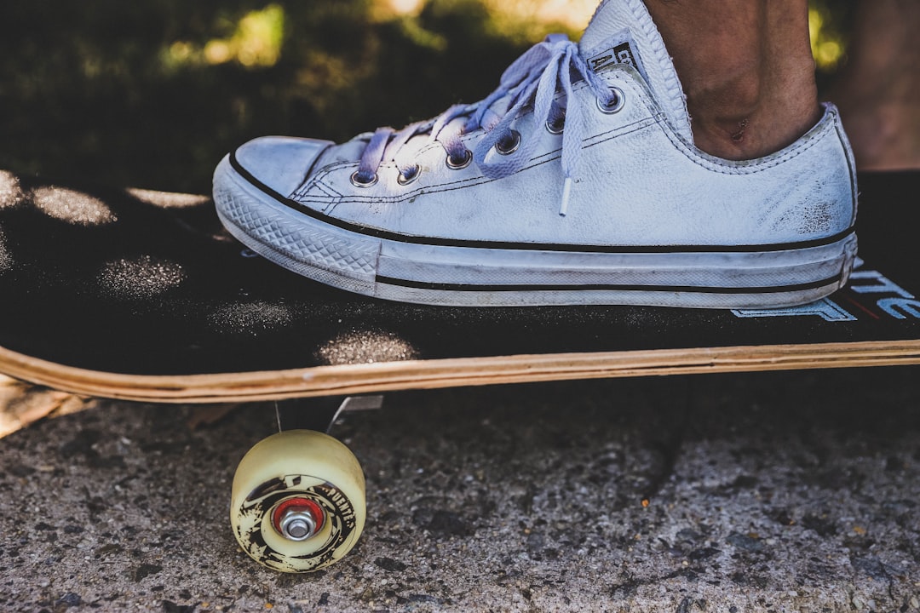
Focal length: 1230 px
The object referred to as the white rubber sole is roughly 0.259 m long.
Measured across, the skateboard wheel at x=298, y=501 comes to 0.052 m.
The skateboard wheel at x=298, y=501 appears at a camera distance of 0.471 m.
